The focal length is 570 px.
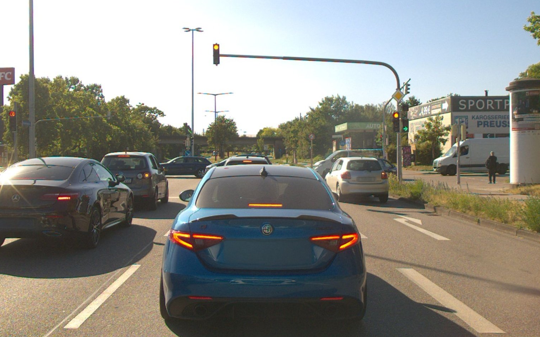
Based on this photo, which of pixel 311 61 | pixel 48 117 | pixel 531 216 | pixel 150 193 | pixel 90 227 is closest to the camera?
pixel 90 227

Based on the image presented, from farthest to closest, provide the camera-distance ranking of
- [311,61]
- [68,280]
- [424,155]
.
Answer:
[424,155]
[311,61]
[68,280]

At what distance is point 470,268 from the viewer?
26.6ft

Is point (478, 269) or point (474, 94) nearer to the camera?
point (478, 269)

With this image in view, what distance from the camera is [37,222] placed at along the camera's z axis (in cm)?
832

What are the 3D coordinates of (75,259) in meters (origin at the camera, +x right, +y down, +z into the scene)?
(-2.86, 1.27, 8.44)

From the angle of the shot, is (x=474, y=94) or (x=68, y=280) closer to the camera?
(x=68, y=280)

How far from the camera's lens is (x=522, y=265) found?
8.55 metres

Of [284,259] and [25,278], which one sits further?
[25,278]

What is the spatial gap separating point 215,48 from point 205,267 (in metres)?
20.6

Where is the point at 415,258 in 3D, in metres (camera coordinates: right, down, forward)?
(2.23, 1.31, 8.85)

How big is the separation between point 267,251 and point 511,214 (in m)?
10.5

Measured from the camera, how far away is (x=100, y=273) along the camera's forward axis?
741 centimetres

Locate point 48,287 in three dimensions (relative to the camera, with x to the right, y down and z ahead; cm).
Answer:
(-254, 131, 661)

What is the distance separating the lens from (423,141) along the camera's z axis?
182 ft

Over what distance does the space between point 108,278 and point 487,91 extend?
178 ft

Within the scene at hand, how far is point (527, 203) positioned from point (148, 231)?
7.67 m

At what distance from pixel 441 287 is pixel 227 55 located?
62.2 feet

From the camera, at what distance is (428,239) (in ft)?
36.6

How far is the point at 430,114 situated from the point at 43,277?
58.3m

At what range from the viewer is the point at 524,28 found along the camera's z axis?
25.8 m

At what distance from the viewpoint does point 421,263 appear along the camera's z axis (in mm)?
8458

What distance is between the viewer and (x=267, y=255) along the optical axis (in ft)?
15.0
